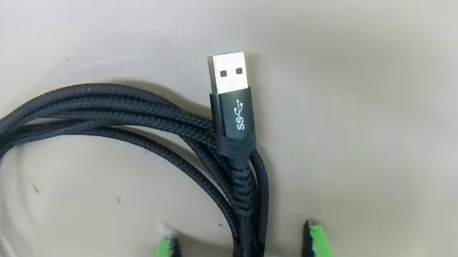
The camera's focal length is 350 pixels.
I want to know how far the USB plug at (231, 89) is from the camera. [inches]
4.2 in.
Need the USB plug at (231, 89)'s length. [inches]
Around 1.4 in, longest side.
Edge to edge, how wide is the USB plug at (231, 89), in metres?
Close to 0.013 m.
